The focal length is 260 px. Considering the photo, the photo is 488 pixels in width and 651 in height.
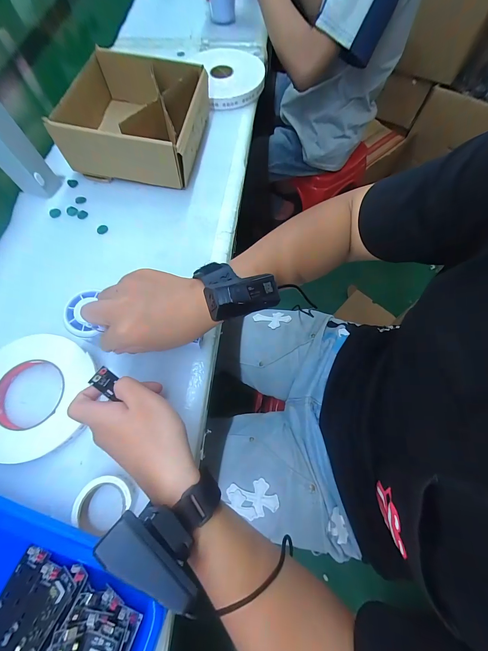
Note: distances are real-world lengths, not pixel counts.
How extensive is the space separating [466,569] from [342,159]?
0.930m

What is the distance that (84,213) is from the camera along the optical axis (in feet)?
1.346

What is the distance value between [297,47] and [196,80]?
0.270m

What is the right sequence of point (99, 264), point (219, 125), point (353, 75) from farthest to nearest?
point (353, 75), point (219, 125), point (99, 264)

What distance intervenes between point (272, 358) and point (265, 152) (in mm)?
738

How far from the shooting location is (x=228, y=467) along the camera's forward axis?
1.362ft

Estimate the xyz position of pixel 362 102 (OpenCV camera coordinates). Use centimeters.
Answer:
(31.4, -59.0, 69.7)

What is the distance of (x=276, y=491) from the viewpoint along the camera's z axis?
40.2 cm

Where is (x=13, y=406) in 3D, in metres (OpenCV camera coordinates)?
(-0.269, 0.094, 0.307)

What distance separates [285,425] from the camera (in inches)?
19.07

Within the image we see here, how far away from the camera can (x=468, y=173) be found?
207 mm

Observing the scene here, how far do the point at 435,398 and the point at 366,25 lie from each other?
2.330ft

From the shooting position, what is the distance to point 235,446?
17.23 inches

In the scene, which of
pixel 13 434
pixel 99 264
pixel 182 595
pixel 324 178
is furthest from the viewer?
pixel 324 178

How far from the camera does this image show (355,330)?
49.7 centimetres

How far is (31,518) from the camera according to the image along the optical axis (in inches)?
9.48

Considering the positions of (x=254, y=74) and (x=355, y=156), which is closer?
(x=254, y=74)

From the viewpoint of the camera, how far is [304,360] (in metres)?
0.478

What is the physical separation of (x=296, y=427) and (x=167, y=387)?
24.8 cm

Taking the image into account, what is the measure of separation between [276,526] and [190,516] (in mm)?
271

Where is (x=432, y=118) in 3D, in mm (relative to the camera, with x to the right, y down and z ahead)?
(798, -874, 1113)

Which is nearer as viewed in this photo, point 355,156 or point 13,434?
point 13,434

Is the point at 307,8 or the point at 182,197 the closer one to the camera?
the point at 182,197
